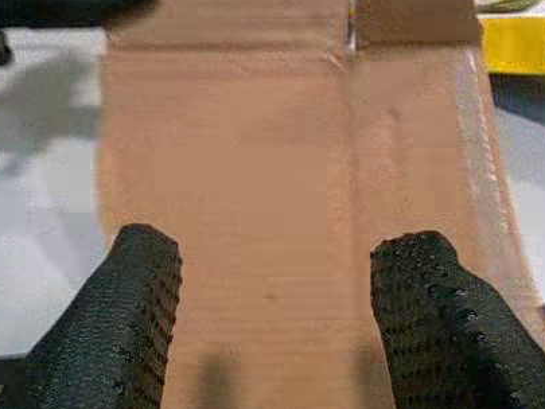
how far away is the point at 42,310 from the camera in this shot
19.8 cm.
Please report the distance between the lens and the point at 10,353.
18.4 cm.
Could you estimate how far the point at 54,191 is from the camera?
25.3 cm.
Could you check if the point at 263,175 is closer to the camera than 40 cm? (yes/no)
Yes.
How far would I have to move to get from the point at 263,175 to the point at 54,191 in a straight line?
11.1 cm.
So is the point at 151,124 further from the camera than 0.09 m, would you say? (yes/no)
Yes.
